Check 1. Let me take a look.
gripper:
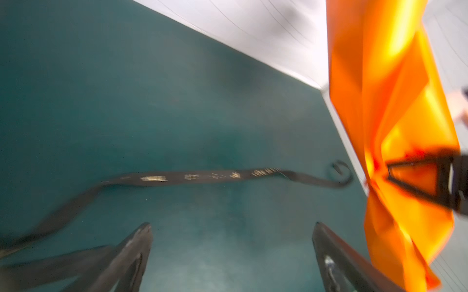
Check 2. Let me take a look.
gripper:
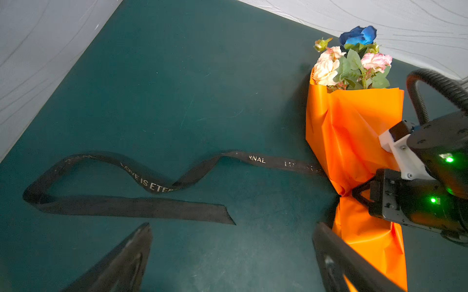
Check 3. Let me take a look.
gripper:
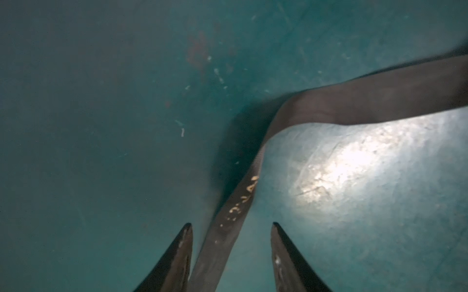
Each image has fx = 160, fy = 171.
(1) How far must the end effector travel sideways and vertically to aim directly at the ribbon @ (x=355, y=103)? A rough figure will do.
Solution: Right: 7cm / up: 6cm.
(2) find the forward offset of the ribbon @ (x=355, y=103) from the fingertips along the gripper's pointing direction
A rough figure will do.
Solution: 3cm.
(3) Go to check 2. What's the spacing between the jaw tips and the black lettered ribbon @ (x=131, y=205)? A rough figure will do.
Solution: 22cm.
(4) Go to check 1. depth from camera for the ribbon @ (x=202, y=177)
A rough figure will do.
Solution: 33cm.
